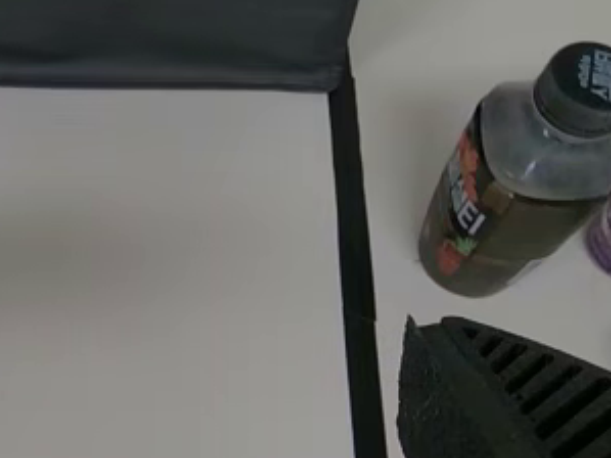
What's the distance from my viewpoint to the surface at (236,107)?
547 millimetres

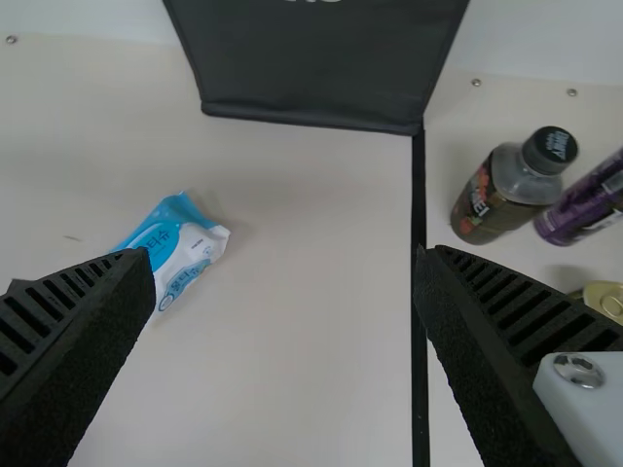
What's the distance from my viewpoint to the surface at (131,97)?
538 millimetres

